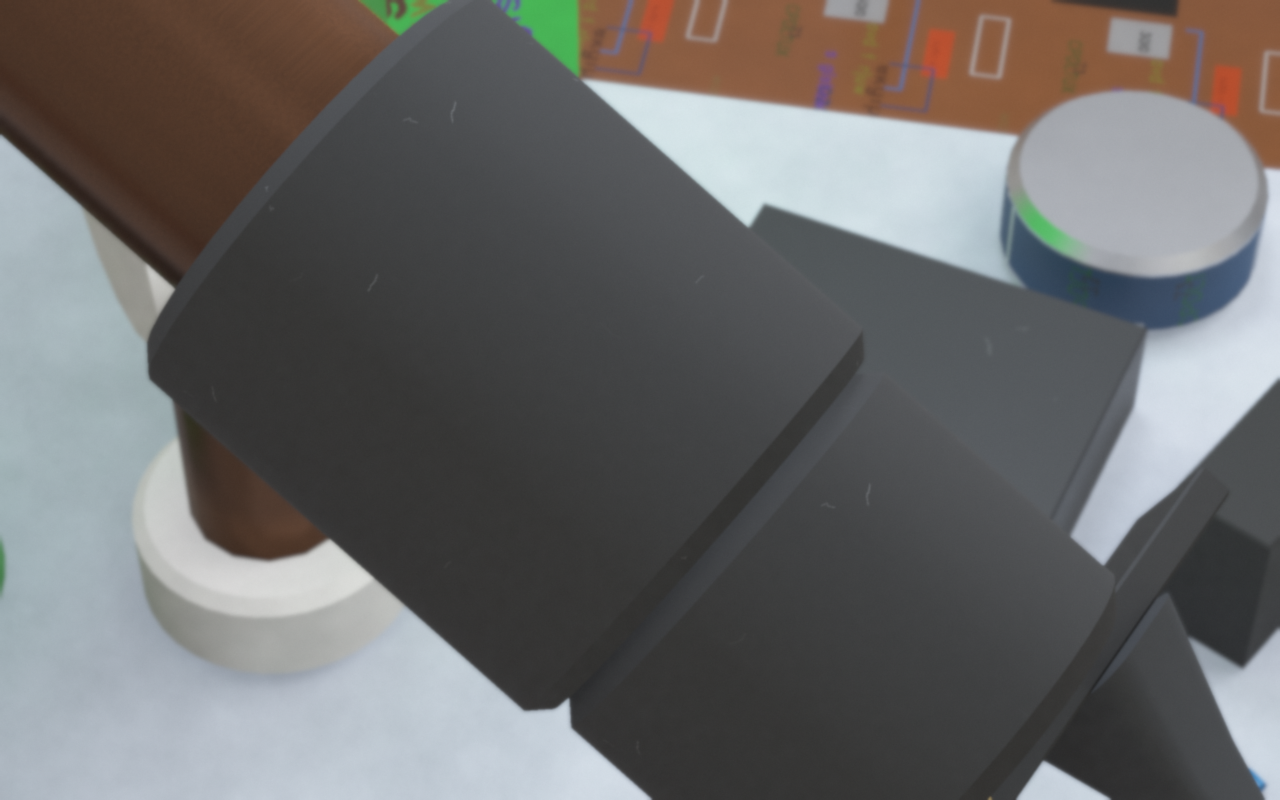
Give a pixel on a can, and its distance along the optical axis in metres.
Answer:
[1134, 208], 1.048 metres

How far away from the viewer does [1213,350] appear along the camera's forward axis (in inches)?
41.53

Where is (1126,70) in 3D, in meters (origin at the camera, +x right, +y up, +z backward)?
(0.344, 0.233, -2.311)

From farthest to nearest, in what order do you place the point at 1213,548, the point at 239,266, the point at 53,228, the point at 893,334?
the point at 53,228 > the point at 893,334 > the point at 1213,548 > the point at 239,266

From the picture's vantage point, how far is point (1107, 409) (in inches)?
38.91

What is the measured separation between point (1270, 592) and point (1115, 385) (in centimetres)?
8.4

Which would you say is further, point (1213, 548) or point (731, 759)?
point (1213, 548)

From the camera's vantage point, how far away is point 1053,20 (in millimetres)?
2346

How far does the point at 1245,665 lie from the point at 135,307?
0.34 meters

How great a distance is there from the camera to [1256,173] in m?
1.06

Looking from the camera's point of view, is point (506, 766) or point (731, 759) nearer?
point (731, 759)

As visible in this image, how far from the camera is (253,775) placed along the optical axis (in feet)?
3.10

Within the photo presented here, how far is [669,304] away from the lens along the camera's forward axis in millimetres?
436

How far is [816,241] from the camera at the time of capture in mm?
1035

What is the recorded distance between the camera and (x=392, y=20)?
2.759 feet

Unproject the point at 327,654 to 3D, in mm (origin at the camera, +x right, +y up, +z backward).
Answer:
(-92, -75, -962)

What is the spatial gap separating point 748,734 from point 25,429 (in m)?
0.63

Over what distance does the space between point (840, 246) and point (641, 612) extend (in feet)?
1.99
